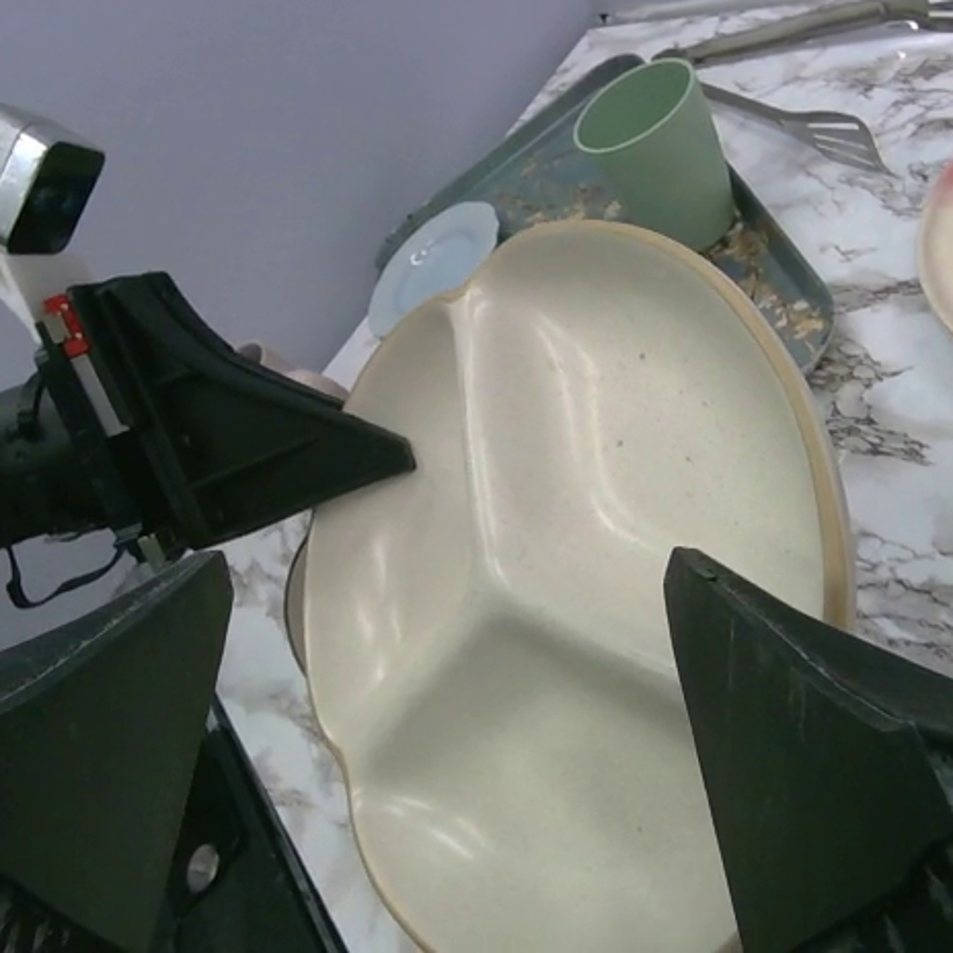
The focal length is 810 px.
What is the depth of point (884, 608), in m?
0.354
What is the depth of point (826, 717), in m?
0.081
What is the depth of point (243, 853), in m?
0.513
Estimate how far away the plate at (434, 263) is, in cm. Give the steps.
Actual span ≈ 15.0 cm
Opposite edges: (371, 327), (491, 206)
Span in pixels = √((491 − 371)² + (327 − 206)²) = 170 px
Distance from the camera = focal length × actual span ÷ span in pixels = 810 × 15.0 ÷ 170 = 71.5 cm
